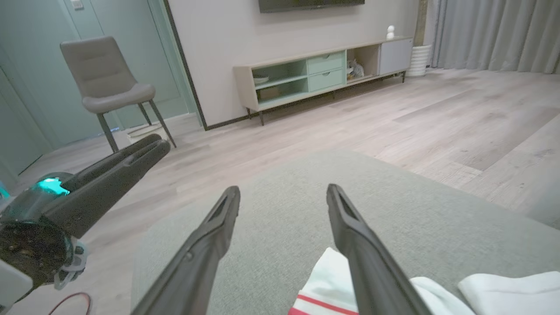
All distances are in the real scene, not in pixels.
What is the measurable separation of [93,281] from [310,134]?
1424 millimetres

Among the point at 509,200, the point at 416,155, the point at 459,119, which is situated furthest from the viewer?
the point at 459,119

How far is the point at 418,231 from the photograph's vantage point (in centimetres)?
26.6

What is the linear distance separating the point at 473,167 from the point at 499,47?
267.2 centimetres

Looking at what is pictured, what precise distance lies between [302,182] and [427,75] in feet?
10.533

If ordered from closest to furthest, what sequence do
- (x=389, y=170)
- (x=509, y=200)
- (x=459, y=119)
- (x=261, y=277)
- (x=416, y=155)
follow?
(x=261, y=277) < (x=389, y=170) < (x=509, y=200) < (x=416, y=155) < (x=459, y=119)

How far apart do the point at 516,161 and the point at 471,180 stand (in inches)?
11.60

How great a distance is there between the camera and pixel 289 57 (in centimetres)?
189.1

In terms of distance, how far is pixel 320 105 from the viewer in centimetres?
226.8

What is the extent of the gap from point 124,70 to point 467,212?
2.024 metres

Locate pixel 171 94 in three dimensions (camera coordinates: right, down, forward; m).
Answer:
(-1.362, -1.014, 2.685)

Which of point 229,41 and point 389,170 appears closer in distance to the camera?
point 389,170

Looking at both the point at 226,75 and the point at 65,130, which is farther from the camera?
the point at 65,130

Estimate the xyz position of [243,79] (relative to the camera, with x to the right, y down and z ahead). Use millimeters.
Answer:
(-329, -847, 1903)

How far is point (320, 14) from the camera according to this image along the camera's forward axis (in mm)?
2131

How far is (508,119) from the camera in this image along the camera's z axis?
133.3 centimetres

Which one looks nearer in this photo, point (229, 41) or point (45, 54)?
point (229, 41)

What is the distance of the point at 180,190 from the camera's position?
1.218 m

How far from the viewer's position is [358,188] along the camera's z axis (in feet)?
1.206

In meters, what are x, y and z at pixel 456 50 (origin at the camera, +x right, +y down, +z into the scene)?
(2.372, -1.680, 2.785)

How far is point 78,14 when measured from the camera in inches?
80.56

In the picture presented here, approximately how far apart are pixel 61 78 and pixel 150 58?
37.31 inches

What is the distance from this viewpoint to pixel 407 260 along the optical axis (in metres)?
0.233
